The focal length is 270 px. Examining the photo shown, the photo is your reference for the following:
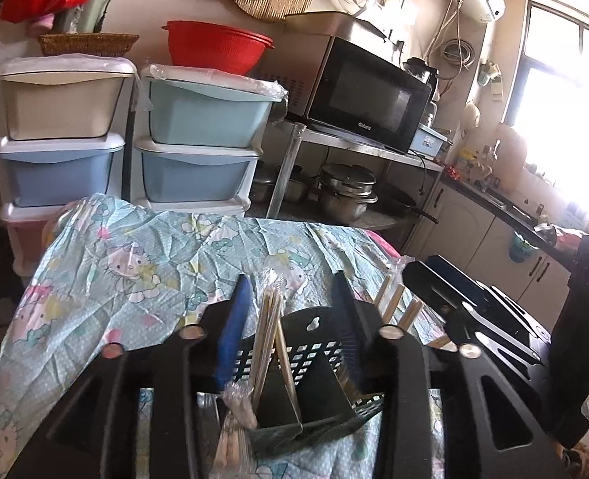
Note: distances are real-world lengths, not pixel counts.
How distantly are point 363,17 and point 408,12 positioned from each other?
49.0 centimetres

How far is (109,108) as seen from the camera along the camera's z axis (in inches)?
16.98

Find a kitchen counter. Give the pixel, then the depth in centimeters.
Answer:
(504, 214), 117.4 centimeters

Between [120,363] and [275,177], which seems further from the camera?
[275,177]

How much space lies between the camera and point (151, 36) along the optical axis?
0.563 meters

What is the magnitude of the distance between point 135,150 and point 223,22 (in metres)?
0.548

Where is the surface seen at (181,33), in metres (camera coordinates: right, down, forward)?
(-0.260, -0.469, 0.447)

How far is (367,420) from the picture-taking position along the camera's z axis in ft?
0.813

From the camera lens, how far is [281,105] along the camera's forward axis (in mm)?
658

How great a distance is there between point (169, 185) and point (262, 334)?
55.0 centimetres

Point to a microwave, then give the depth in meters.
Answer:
[367,97], 0.694 meters

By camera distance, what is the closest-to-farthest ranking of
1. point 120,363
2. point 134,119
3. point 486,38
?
point 120,363
point 134,119
point 486,38

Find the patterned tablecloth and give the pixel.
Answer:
(147, 264)

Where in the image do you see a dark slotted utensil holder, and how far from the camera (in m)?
(310, 360), 0.249 m

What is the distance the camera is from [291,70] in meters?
0.711

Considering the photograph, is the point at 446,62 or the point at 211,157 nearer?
the point at 211,157

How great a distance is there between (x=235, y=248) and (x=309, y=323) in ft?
1.052

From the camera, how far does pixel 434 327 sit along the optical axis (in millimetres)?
467

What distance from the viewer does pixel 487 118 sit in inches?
58.84

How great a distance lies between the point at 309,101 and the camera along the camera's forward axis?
0.669 meters

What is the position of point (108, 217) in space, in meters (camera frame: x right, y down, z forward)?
(-0.350, -0.035, 0.421)
